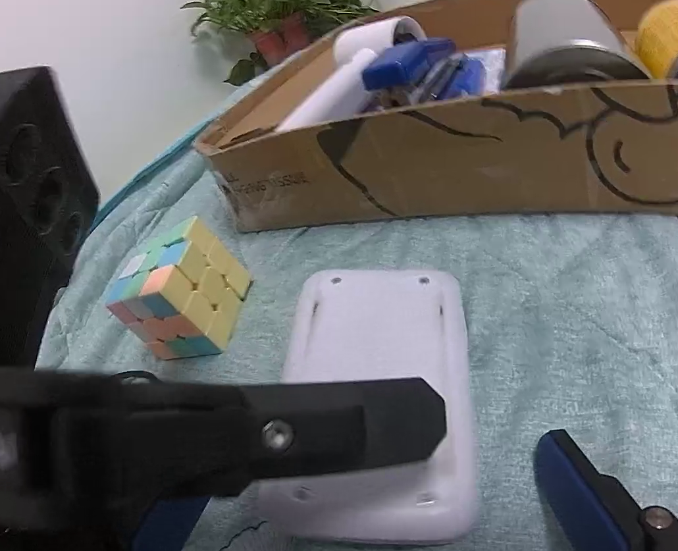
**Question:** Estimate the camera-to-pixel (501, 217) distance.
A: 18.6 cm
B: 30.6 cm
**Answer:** A

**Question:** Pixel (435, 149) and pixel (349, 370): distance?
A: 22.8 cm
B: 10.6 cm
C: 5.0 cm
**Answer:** B

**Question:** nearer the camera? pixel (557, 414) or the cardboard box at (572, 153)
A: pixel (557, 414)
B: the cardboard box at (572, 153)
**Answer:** A

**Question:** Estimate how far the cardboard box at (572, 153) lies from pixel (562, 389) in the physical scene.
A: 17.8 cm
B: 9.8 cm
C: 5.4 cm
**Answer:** B

